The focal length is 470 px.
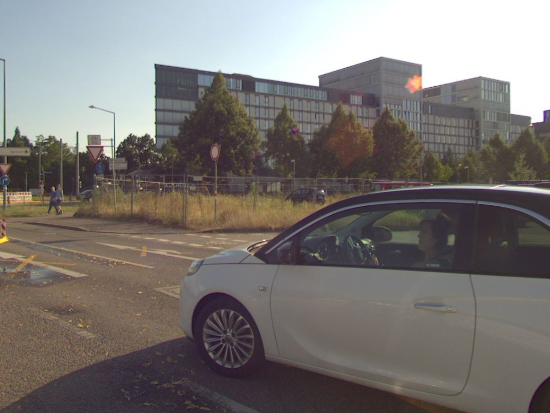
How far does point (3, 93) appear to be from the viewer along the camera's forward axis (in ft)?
89.6

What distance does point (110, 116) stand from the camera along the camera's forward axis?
4783cm

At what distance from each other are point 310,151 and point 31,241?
55.3m

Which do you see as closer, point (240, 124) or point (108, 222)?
point (108, 222)

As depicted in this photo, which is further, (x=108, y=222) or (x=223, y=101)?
(x=223, y=101)

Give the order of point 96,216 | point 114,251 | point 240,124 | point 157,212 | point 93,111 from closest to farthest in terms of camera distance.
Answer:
1. point 114,251
2. point 157,212
3. point 96,216
4. point 93,111
5. point 240,124

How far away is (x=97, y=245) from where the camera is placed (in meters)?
12.8

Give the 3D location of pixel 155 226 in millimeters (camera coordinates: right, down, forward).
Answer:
(-4640, 785, 17880)

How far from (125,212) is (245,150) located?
3317 cm

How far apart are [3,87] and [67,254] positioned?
73.4ft

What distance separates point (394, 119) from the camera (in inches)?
2889

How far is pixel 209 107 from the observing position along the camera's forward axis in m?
51.8

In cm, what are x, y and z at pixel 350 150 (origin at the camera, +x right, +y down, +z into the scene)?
(975, -720, 6371)

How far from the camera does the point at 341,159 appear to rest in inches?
2526

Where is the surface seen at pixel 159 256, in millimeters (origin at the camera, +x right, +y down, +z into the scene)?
(-2561, 1104, 10310)

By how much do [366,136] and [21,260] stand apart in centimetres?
5950

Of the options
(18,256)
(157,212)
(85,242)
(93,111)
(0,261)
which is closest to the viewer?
(0,261)

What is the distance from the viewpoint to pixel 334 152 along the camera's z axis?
6406 centimetres

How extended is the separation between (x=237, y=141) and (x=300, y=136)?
41.6 ft

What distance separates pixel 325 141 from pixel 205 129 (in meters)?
20.2

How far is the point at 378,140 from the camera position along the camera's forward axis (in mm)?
71834

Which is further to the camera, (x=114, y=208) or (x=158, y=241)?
(x=114, y=208)

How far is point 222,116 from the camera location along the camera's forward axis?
169ft
